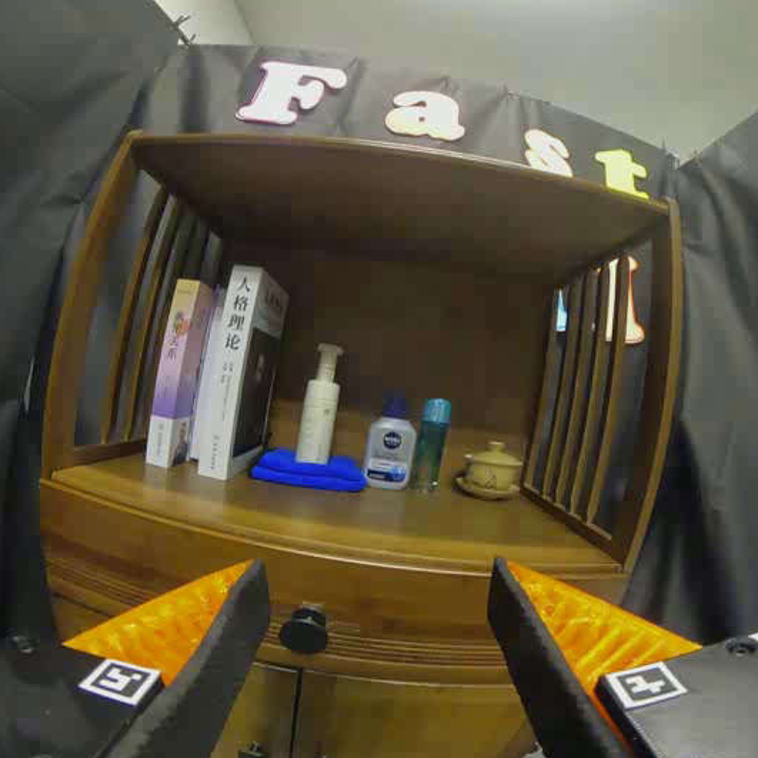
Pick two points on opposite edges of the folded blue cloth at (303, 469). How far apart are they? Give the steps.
True size ≈ 13.2 cm
Edges: (256, 463), (366, 478)
Apparent size = √((366 − 256)² + (478 − 463)²) = 111 px
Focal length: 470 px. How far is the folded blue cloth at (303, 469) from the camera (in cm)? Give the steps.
Depth = focal length × true size ÷ apparent size = 470 × 13.2 ÷ 111 = 55.9 cm
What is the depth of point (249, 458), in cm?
56.3
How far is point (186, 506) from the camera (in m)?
0.372
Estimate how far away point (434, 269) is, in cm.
72.1
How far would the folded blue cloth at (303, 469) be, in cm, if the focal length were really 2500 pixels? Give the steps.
Depth = focal length × true size ÷ apparent size = 2500 × 13.2 ÷ 111 = 297.3 cm
